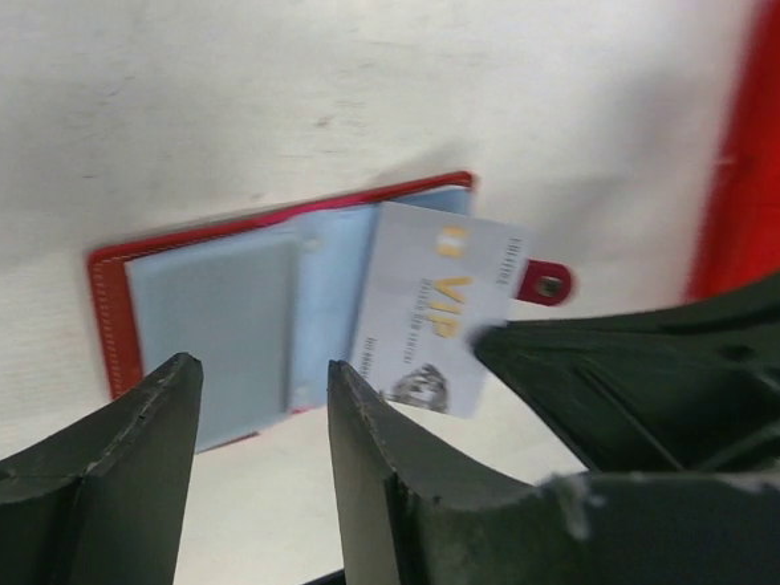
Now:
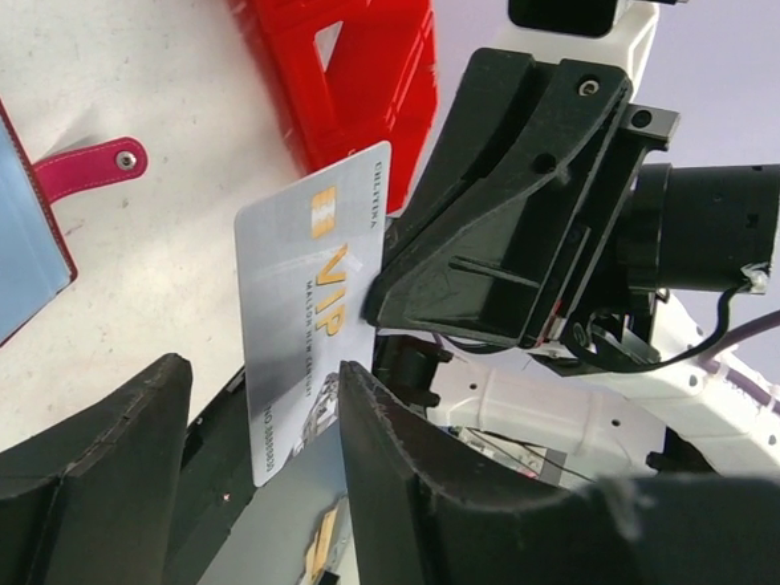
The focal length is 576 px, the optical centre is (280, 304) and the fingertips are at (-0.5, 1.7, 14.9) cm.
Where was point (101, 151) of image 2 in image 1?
[532, 268]
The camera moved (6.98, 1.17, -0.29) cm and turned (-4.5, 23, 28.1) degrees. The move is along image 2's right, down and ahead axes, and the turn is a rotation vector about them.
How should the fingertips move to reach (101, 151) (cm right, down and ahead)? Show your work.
Match in image 1: (532, 268)
Lens distortion: small
Corrected for the turn = (532, 268) rotated by (4.5, -23, -28.1) degrees = (243, 174)
Parallax in x = 243 - 101 = 142 px
Pixels from centre = 243 - 280 = -37 px
Depth = (focal length · move right - pixels from centre · move ahead) / parallax = (576 · 6.98 - (-37) · (-0.29)) / 142 = (4020.48 - 10.73) / 142 = 4009.75 / 142 = 28.2 cm
Right of the camera = (x - centre x) · depth / focal length = (101 - 280) · 28.2 / 576 = -8.8 cm
Down from the camera = (y - centre y) · depth / focal length = (151 - 304) · 28.2 / 576 = -7.5 cm
Offset = (right, down, depth) - fingertips = (-8.8, -7.5, 28.2) - (-0.5, 1.7, 14.9) = (-8.3, -9.2, 13.3) cm
Between the fingers? no
